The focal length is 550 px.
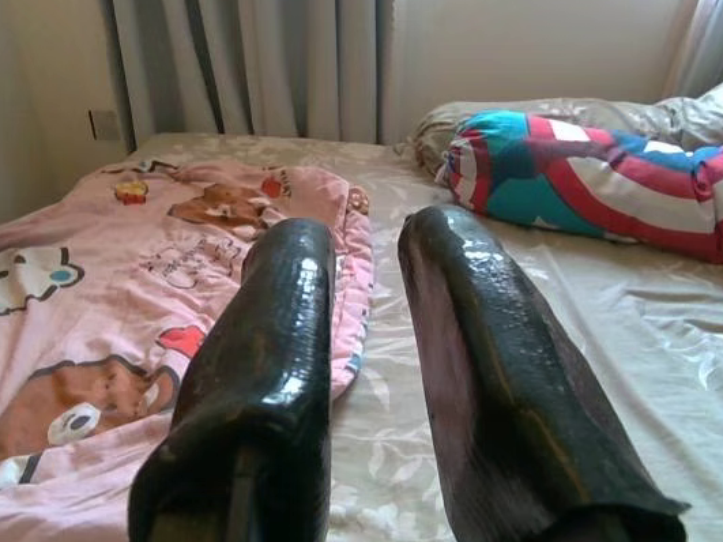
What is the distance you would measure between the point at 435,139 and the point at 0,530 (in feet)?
3.345

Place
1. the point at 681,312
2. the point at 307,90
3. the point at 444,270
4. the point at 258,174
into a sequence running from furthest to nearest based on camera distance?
the point at 307,90 → the point at 258,174 → the point at 681,312 → the point at 444,270

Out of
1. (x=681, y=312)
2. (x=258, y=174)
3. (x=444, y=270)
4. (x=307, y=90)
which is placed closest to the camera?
(x=444, y=270)

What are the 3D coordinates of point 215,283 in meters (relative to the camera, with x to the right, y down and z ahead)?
(-0.213, 0.019, 0.786)

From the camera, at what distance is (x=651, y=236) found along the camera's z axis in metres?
0.941

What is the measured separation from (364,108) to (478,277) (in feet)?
4.601

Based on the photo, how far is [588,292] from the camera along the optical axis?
2.791ft

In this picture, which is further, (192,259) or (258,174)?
(258,174)

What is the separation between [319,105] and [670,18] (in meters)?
0.865

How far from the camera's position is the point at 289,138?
143.0 centimetres

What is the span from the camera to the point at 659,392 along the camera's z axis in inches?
26.05

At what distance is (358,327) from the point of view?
72.3 centimetres

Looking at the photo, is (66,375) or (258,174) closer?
(66,375)

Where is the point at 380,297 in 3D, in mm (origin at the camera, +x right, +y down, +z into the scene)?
(27, 40, 811)

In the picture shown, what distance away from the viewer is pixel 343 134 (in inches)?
57.43

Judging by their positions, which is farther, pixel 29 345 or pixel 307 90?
pixel 307 90

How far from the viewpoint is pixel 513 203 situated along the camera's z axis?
1.007 metres

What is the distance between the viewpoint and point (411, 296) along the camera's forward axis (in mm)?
97

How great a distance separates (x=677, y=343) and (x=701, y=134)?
1.911ft

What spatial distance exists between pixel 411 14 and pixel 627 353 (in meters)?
0.974

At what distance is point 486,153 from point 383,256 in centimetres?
28.5

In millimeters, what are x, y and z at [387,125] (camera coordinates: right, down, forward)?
(67, -383, 1436)

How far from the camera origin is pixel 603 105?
122.4cm
